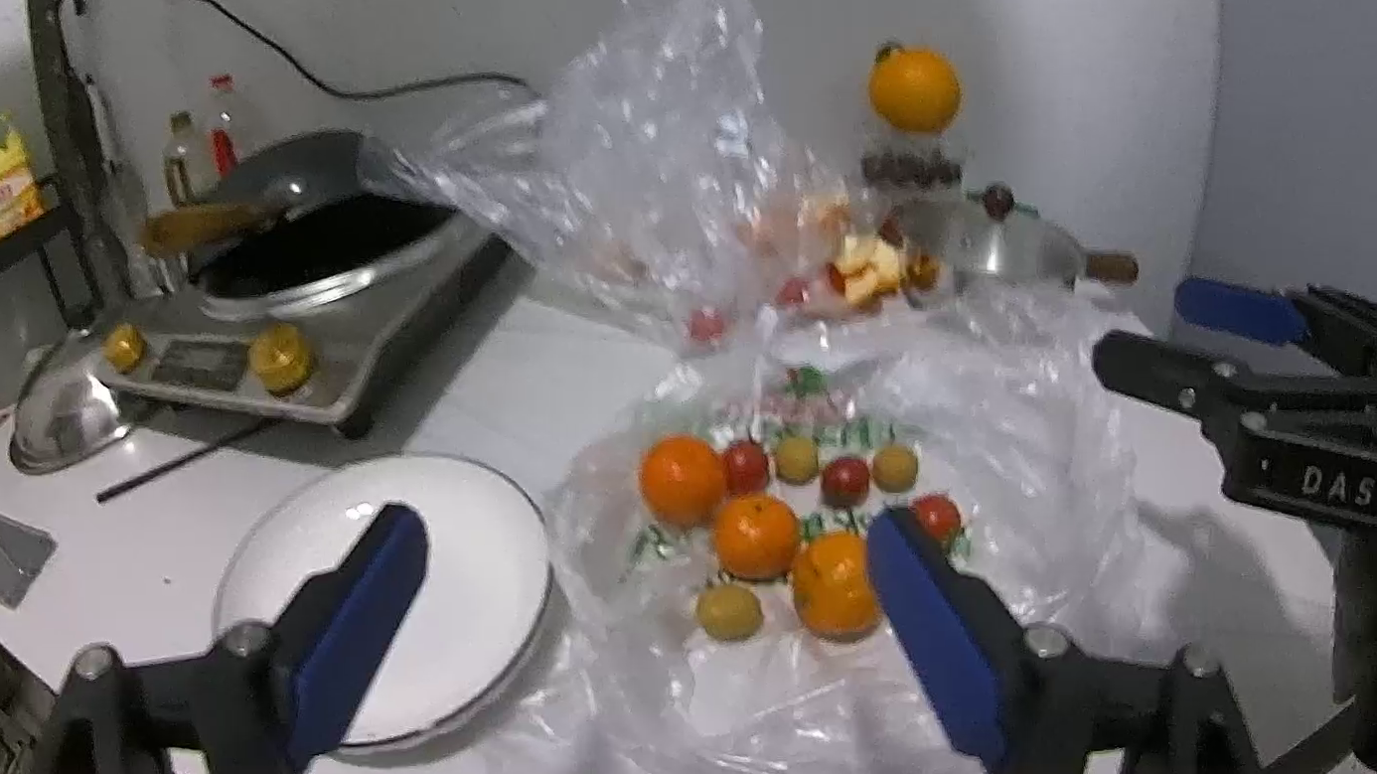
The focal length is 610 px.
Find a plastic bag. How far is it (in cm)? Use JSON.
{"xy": [659, 186], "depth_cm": 42.5}
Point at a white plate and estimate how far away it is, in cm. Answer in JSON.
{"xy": [472, 621], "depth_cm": 25.6}
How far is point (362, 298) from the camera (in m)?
0.400
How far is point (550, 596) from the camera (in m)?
0.260
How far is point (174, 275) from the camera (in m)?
0.611
